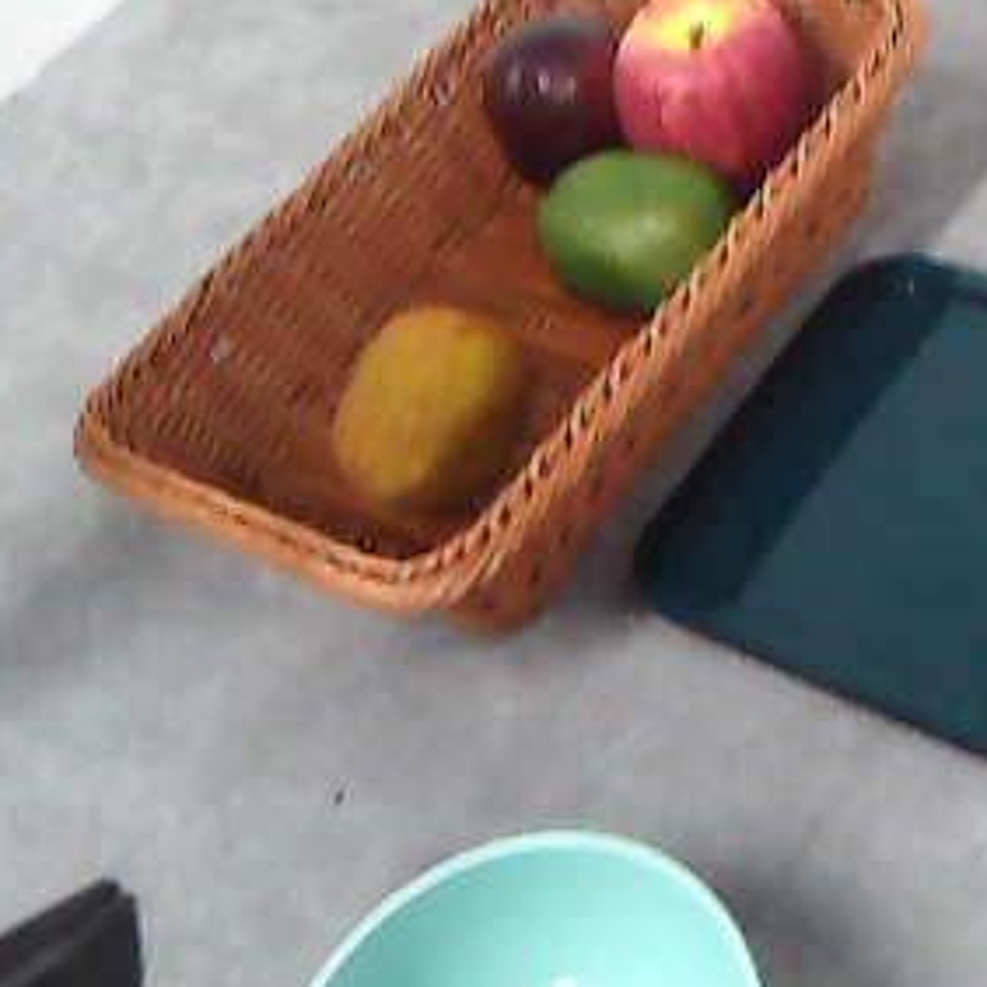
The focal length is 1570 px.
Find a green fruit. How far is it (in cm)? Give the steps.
Location: (631, 222)
Edges: (565, 288), (683, 160)
Apparent size = sqrt((683 - 565)^2 + (288 - 160)^2) = 174 px
Real size ≈ 6.0 cm
Depth = focal length * real size / apparent size = 1570 * 6.0 / 174 = 54.1 cm
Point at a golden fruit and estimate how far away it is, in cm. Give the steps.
Location: (432, 400)
Edges: (385, 504), (479, 316)
Apparent size = sqrt((479 - 385)^2 + (504 - 316)^2) = 210 px
Real size ≈ 7.0 cm
Depth = focal length * real size / apparent size = 1570 * 7.0 / 210 = 52.3 cm
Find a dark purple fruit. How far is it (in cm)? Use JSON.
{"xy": [554, 85], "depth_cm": 56.6}
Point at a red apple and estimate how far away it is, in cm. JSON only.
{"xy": [719, 71], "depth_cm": 53.0}
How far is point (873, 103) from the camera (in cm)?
52.0
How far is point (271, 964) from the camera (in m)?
0.45
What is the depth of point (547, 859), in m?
0.39
